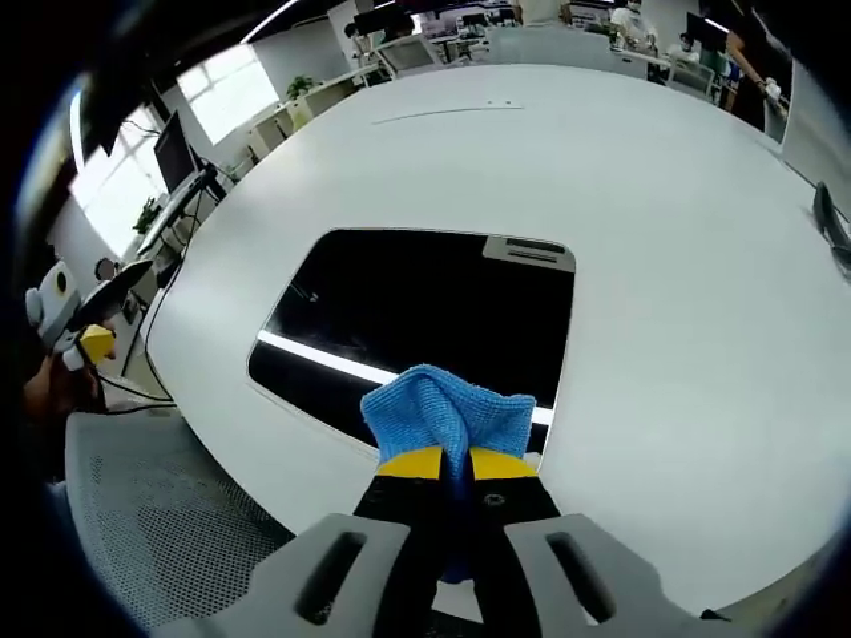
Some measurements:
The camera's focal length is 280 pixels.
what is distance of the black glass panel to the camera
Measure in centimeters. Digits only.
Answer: 18.8
